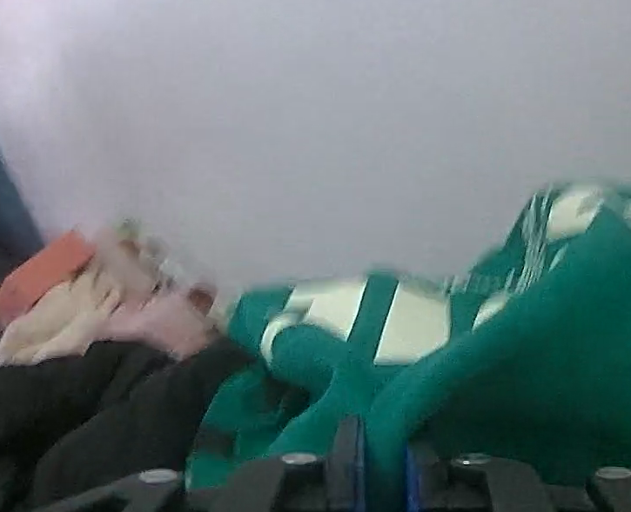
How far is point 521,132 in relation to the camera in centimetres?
153.3

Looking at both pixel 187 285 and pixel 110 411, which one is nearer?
pixel 110 411

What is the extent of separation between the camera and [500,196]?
64.15 inches

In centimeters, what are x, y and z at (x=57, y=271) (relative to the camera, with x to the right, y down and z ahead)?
(-93.8, 4.8, 222.2)

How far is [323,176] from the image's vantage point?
1856mm

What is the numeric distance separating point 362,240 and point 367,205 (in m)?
0.109

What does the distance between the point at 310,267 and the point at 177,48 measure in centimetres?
79.6

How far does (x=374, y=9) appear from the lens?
158.1 cm

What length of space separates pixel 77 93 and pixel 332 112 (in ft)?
3.251

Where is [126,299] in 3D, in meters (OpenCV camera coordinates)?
(-0.685, 0.151, 2.278)

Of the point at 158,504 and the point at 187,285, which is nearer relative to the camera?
the point at 158,504

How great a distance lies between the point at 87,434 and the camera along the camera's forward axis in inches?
26.64

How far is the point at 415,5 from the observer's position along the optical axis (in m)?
1.528

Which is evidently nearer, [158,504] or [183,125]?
[158,504]

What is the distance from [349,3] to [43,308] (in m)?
1.382

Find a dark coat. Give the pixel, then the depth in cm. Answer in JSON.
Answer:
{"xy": [36, 425], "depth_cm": 85.1}

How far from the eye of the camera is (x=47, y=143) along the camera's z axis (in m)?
2.315

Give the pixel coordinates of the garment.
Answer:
[585, 347]

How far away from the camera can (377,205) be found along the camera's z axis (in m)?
1.813
